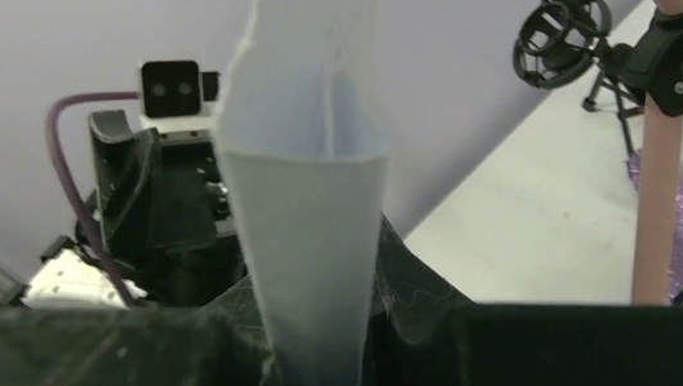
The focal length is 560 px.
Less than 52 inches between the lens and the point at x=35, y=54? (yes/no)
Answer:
Yes.
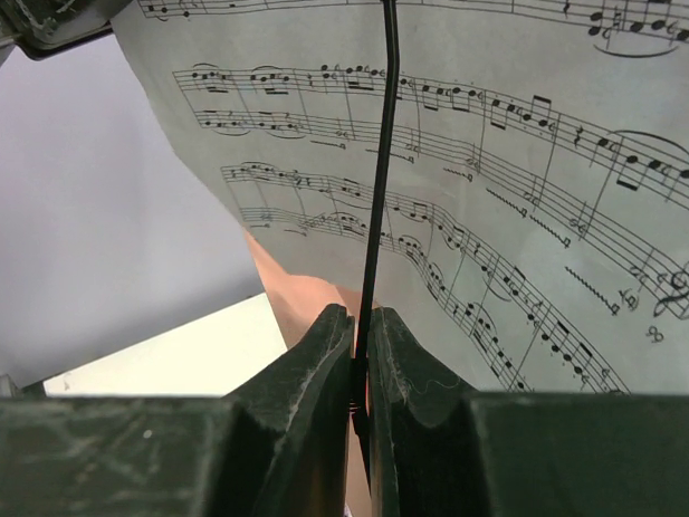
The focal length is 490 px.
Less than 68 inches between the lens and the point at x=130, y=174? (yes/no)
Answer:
Yes.
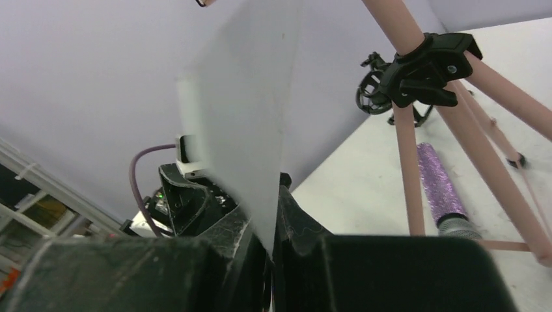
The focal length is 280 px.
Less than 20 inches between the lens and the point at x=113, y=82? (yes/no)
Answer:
No.
